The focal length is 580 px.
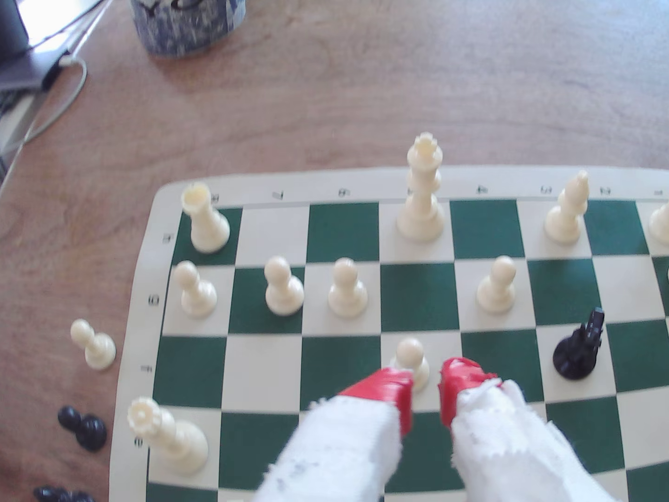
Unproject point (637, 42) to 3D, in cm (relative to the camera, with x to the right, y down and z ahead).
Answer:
(23.9, -17.2, 37.8)

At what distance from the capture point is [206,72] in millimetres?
383

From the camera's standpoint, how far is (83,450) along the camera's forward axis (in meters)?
0.243

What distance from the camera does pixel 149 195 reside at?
0.324 metres

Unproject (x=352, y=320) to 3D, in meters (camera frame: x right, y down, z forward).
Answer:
(0.009, 0.033, 0.272)

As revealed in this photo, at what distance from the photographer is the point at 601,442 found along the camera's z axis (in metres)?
0.226

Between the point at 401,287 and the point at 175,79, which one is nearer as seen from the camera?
the point at 401,287

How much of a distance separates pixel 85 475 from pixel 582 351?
245 millimetres

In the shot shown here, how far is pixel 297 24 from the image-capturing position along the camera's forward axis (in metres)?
0.403

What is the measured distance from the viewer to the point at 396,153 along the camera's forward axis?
325mm

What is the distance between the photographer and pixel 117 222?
317 millimetres

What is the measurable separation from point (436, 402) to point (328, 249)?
9.6 cm

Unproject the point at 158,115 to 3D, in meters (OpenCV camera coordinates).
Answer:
(-0.122, -0.093, 0.363)

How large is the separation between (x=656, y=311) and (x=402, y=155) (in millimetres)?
168

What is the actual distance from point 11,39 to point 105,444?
1.327ft

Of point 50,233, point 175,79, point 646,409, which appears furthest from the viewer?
point 175,79

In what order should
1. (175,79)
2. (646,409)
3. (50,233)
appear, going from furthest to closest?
(175,79) > (50,233) > (646,409)

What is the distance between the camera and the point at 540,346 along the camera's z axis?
0.256 metres

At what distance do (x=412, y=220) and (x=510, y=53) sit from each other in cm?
17.5

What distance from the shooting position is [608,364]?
0.246 meters

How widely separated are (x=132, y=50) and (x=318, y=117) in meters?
0.191

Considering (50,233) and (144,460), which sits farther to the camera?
(50,233)
